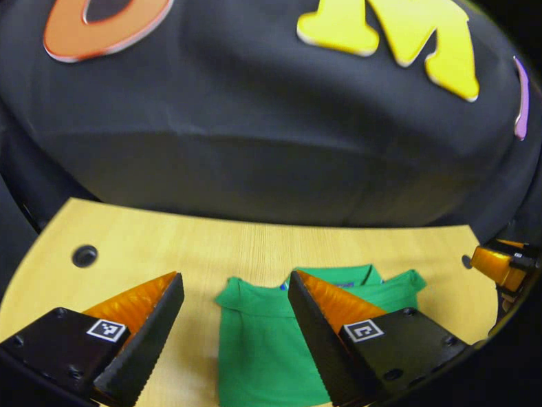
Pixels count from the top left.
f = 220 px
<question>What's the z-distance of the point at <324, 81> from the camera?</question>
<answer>18.3 cm</answer>
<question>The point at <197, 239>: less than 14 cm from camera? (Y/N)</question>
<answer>N</answer>
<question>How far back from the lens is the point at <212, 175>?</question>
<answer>28.0 cm</answer>
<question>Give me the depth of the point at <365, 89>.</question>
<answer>18.7 cm</answer>
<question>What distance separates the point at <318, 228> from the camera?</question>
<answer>37.8 cm</answer>
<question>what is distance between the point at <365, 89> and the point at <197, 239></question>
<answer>32.3 cm</answer>
